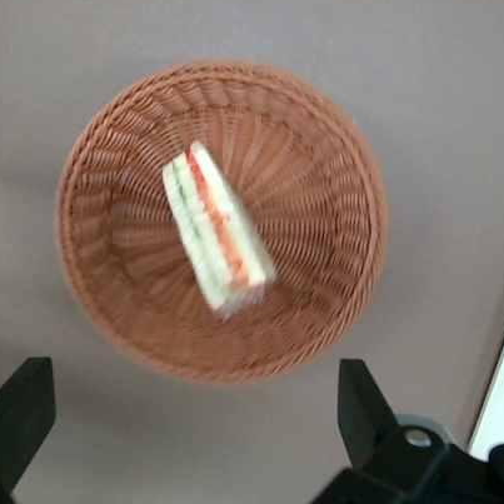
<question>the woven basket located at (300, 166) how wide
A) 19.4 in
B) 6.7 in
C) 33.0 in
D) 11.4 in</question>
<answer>D</answer>
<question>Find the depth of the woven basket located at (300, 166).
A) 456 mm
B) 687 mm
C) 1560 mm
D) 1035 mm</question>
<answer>A</answer>
